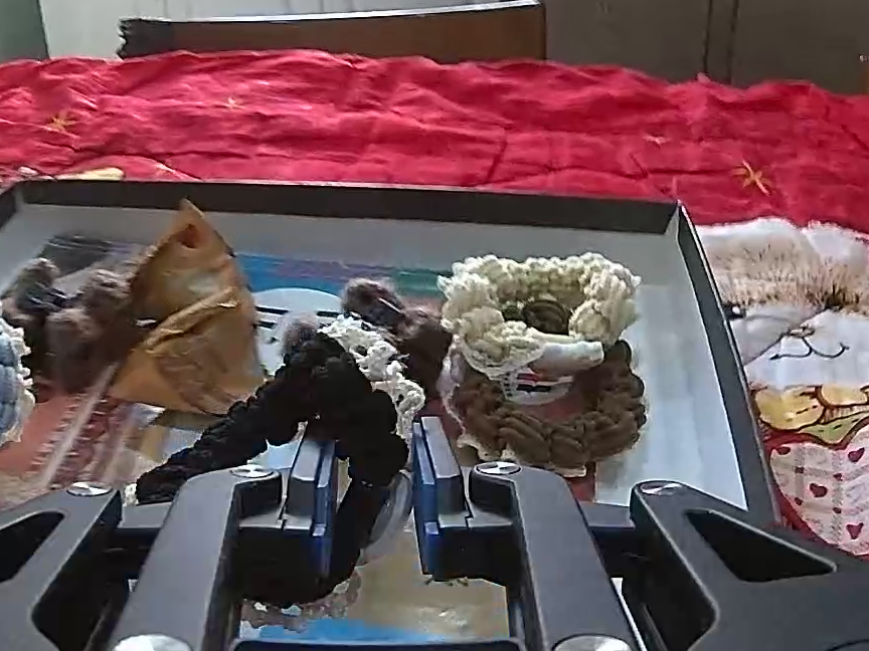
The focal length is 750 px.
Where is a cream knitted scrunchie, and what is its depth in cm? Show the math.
Location: (589, 286)
Edge pixels: (441, 317), (635, 311)
Apparent size = sqrt((635 - 441)**2 + (317 - 311)**2) = 194 px
True size ~ 6.5 cm
Depth = focal length * true size / apparent size = 750 * 6.5 / 194 = 25.1 cm
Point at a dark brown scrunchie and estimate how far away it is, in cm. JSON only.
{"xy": [612, 391], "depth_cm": 23.0}
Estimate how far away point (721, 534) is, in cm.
7.7
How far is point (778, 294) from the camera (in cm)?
29.4
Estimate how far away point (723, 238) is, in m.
0.330
